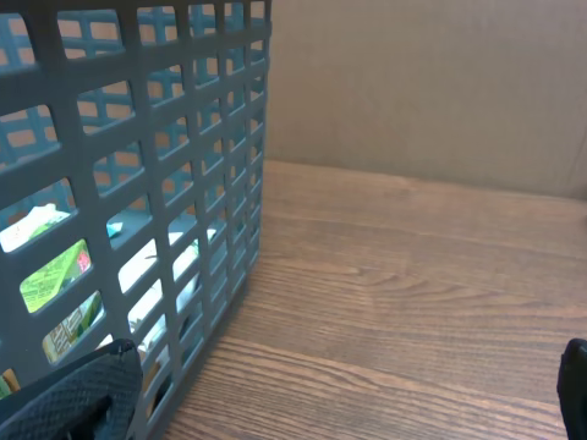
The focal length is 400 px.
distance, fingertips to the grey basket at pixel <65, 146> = 10.4 cm
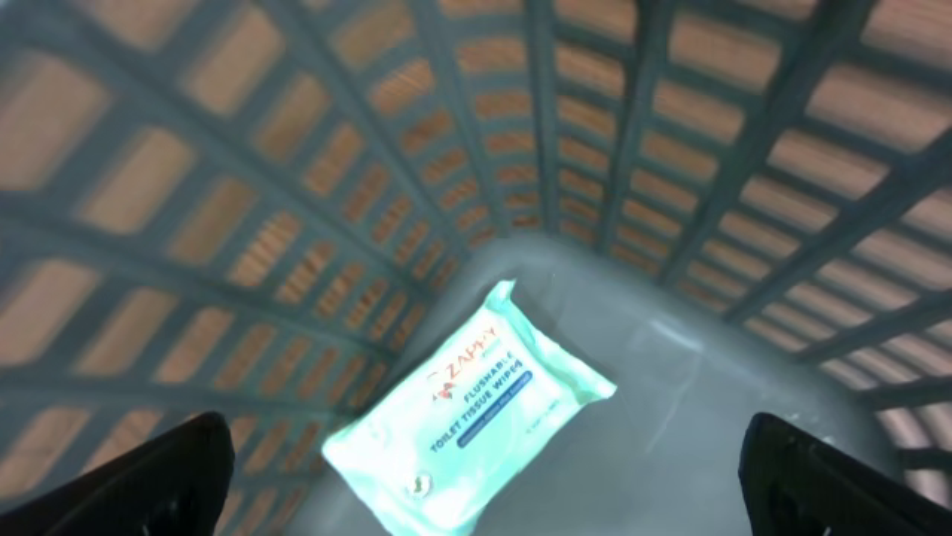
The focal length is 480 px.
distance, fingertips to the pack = 15.7 cm
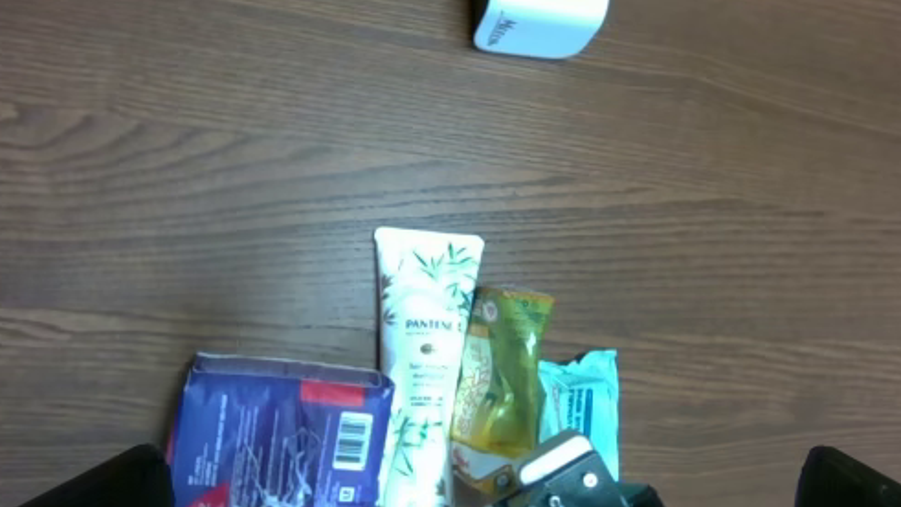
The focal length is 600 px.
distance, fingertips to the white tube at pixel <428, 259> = 32.1 cm
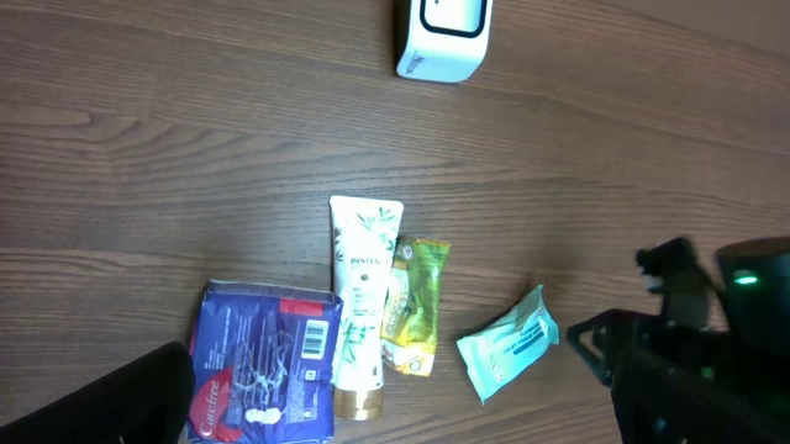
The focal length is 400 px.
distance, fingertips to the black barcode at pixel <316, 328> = 27.3 cm
